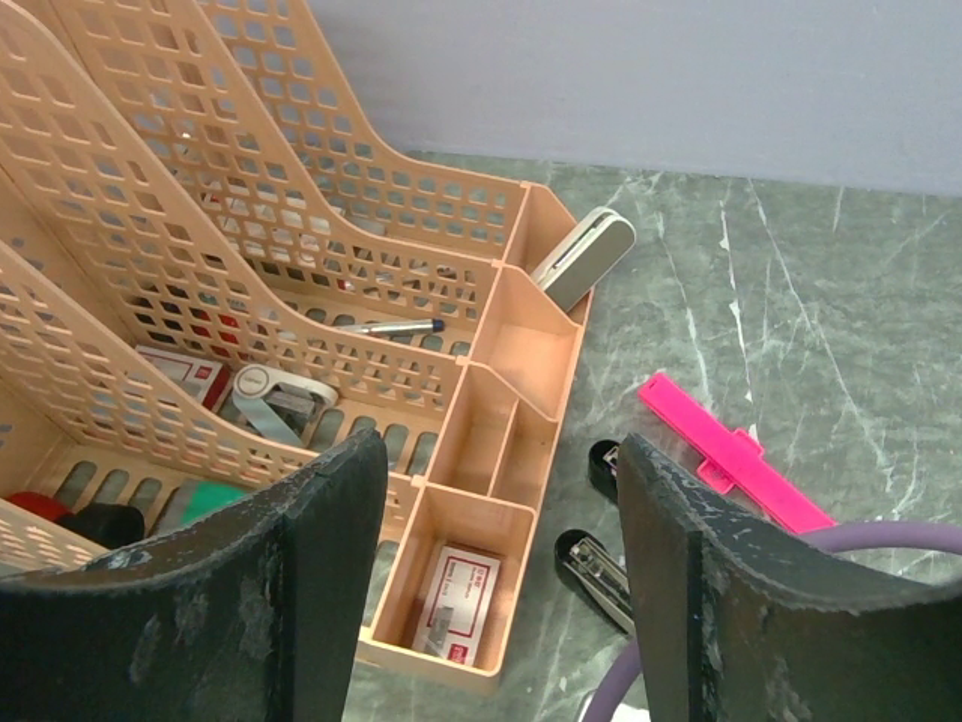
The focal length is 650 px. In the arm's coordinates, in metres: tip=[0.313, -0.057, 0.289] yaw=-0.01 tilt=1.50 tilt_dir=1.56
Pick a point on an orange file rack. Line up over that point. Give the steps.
Orange file rack: at (193, 226)
Going straight down, the gripper lands at: (479, 665)
Error right in the picture ~ -0.168 m
Error up in the picture ~ 0.187 m
Picture right, in the arm's axes = (cos(yaw), sin(yaw)) = (cos(-0.01), sin(-0.01)) = (1.000, -0.010)
Picture up, in the arm's axes = (-sin(yaw), cos(yaw)) = (0.010, 1.000)
Move = error right * picture right + error up * picture up = -0.168 * (1.000, -0.010) + 0.187 * (0.010, 1.000) = (-0.166, 0.189) m
Goal = tip + move = (0.313, -0.057) + (-0.166, 0.189) = (0.147, 0.132) m
Distance to move = sqrt((-0.166)**2 + 0.189**2) = 0.252 m
Lined up to begin with (within 0.02 m)? 0.252 >= 0.02, so no
